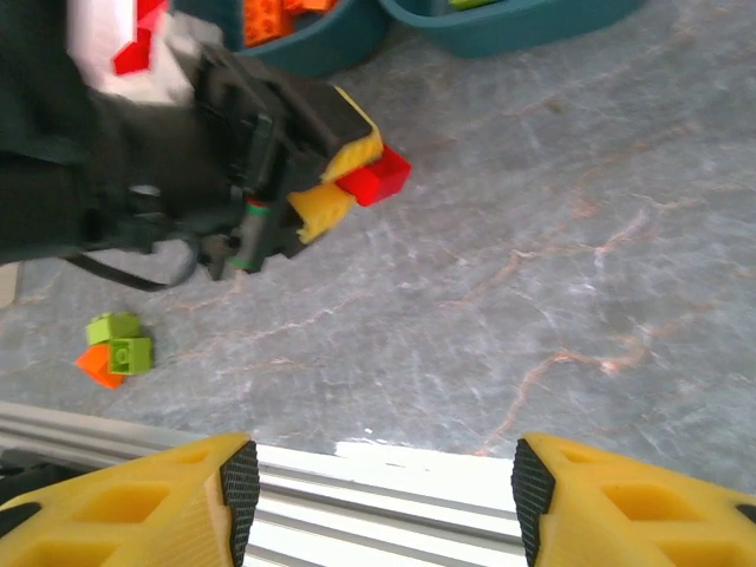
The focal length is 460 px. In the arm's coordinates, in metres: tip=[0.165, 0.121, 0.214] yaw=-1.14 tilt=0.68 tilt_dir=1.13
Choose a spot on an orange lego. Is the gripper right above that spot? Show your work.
Orange lego: at (92, 360)
Spot straight below the gripper: (541, 352)
Error right in the image ~ -0.393 m
Error up in the image ~ -0.025 m
Image right, in the arm's axes = (cos(yaw), sin(yaw)) = (cos(-1.14), sin(-1.14)) = (0.418, -0.909)
Image up, in the arm's axes = (-sin(yaw), cos(yaw)) = (0.909, 0.418)
Move = error right * image right + error up * image up = -0.393 * (0.418, -0.909) + (-0.025) * (0.909, 0.418) = (-0.187, 0.347) m
Target = tip + move = (0.165, 0.121) + (-0.187, 0.347) = (-0.022, 0.468) m
Distance to move = sqrt((-0.187)**2 + 0.347**2) = 0.394 m
Lined up (within 0.02 m)? 0.394 >= 0.02, so no
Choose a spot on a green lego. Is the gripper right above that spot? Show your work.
Green lego: at (130, 354)
Spot straight below the gripper: (541, 352)
Error right in the image ~ -0.349 m
Error up in the image ~ -0.018 m
Image right, in the arm's axes = (cos(yaw), sin(yaw)) = (cos(-1.14), sin(-1.14)) = (0.418, -0.909)
Image up, in the arm's axes = (-sin(yaw), cos(yaw)) = (0.909, 0.418)
Move = error right * image right + error up * image up = -0.349 * (0.418, -0.909) + (-0.018) * (0.909, 0.418) = (-0.162, 0.310) m
Target = tip + move = (0.165, 0.121) + (-0.162, 0.310) = (0.003, 0.431) m
Distance to move = sqrt((-0.162)**2 + 0.310**2) = 0.350 m
Lined up (within 0.02 m)? 0.350 >= 0.02, so no
